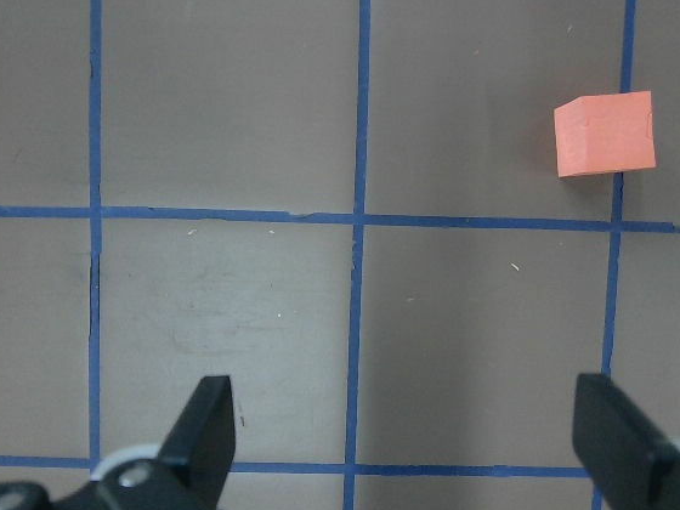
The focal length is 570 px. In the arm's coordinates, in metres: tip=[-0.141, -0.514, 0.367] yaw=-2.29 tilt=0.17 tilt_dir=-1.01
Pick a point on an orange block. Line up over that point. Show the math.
Orange block: at (601, 130)
Where the gripper would land: (365, 273)
Error right in the picture: about 0.191 m
Error up in the picture: about 0.119 m
Picture right, in the arm's axes = (cos(yaw), sin(yaw)) = (cos(-2.29), sin(-2.29)) = (-0.659, -0.752)
Picture up, in the arm's axes = (-sin(yaw), cos(yaw)) = (0.752, -0.659)
Move = error right * picture right + error up * picture up = 0.191 * (-0.659, -0.752) + 0.119 * (0.752, -0.659) = (-0.036, -0.222) m
Goal = tip + move = (-0.141, -0.514) + (-0.036, -0.222) = (-0.177, -0.736) m
Distance to move = sqrt((-0.036)^2 + (-0.222)^2) = 0.225 m
Lined up before moving (within 0.02 m)? 0.225 >= 0.02, so no
